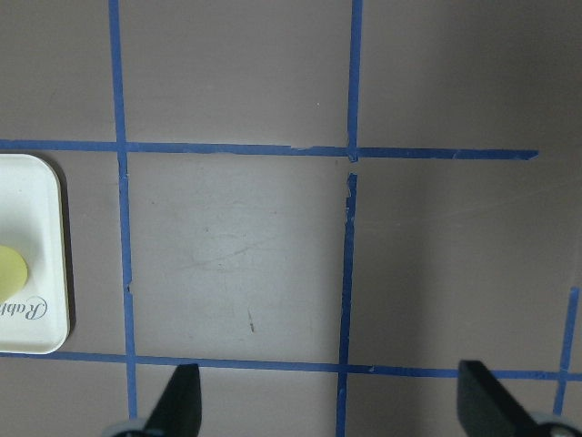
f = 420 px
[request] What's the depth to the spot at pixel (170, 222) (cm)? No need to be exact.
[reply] 45cm
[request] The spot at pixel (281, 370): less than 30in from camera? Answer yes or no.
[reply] yes
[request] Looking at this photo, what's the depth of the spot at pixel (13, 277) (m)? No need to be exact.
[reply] 0.44m
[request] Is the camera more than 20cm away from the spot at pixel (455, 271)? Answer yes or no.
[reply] yes
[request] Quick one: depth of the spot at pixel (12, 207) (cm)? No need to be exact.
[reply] 45cm
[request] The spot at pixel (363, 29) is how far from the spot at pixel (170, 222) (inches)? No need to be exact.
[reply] 11in
